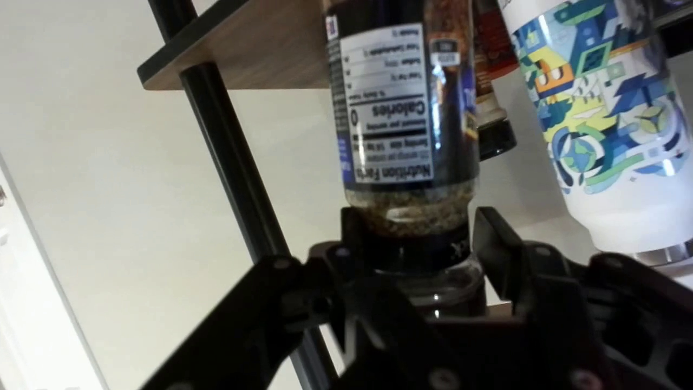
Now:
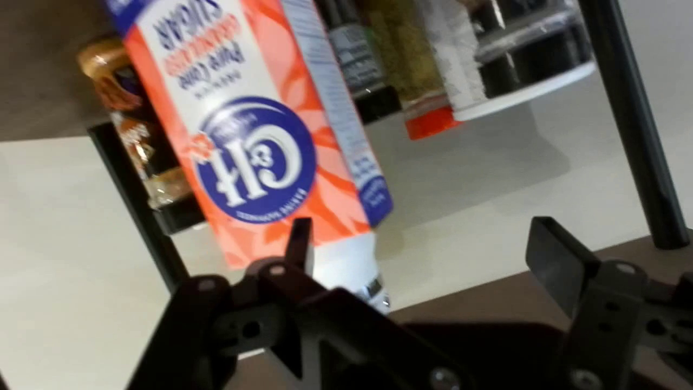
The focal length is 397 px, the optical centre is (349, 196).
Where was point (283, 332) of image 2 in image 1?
on the gripper
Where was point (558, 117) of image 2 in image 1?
out of view
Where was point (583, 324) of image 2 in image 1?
on the gripper
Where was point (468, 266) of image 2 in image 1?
out of view
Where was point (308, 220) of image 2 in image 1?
moved
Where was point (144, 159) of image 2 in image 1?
[440, 87]
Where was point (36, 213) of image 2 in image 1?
[265, 162]
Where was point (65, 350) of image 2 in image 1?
hidden
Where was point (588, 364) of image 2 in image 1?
on the gripper
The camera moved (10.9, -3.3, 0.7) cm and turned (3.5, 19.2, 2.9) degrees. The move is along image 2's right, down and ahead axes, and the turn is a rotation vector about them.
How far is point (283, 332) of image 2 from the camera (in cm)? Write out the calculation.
Match in image 1: it moves with the camera, so can't triangulate
Depth ≈ 11.7 cm
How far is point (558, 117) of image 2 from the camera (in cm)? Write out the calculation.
Match in image 1: out of view, so can't triangulate
Depth ≈ 52.0 cm
